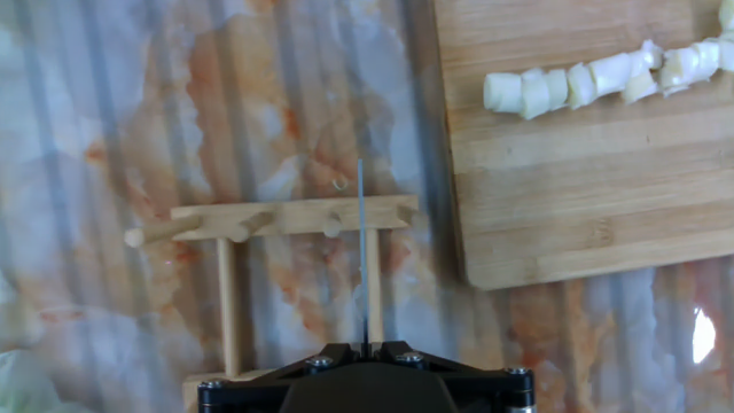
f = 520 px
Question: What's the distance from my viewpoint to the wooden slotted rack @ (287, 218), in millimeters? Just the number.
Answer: 335

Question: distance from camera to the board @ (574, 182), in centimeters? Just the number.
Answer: 34.0

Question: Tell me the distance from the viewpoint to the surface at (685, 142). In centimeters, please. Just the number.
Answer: 34.2

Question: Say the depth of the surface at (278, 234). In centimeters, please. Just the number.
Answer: 33.3

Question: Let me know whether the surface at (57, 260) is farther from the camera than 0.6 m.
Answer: no

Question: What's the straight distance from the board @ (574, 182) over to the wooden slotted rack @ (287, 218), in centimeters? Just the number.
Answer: 18.9

